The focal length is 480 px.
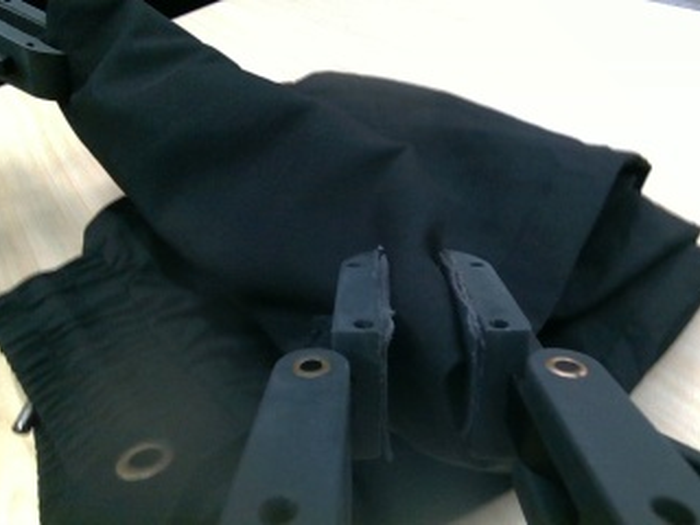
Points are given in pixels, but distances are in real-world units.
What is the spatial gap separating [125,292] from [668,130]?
0.32 metres

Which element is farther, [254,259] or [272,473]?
[254,259]

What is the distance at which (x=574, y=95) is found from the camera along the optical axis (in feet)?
1.04

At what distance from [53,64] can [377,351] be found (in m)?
0.20

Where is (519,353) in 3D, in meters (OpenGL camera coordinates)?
(0.028, -0.015, -0.076)

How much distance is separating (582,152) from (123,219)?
235mm

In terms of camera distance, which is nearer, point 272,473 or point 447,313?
point 272,473

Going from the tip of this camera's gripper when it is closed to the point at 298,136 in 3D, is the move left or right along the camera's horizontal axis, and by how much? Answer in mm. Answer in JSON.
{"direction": "left", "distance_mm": 32}

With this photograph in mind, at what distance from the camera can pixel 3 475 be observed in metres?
0.20

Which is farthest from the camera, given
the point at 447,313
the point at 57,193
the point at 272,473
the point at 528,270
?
the point at 57,193

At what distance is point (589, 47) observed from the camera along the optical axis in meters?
0.35

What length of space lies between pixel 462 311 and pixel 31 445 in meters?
0.21

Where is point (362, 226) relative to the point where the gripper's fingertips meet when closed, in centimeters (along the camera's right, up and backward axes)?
(-1.0, 1.8, -4.2)

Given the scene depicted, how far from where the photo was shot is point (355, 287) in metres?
0.09

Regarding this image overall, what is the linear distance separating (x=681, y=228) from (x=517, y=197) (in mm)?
66

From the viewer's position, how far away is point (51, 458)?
0.18 m

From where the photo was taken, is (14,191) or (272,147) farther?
(14,191)

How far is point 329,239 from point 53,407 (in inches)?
5.14

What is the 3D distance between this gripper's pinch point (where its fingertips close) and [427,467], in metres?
0.07

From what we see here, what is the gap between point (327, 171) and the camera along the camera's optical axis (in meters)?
0.16

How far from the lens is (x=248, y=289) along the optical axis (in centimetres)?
16.9

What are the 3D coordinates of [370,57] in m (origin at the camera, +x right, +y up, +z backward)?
(0.018, 0.171, -0.396)

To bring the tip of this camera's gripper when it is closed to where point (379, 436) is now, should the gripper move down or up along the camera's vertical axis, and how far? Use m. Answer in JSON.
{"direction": "down", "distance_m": 0.023}

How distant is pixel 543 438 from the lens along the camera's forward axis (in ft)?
0.20

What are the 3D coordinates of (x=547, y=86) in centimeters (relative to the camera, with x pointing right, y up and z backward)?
(14.0, 12.4, -32.7)

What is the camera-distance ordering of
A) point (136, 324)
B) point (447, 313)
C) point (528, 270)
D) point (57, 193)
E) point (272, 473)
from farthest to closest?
point (57, 193), point (136, 324), point (528, 270), point (447, 313), point (272, 473)

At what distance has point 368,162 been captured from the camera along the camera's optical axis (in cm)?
16.3
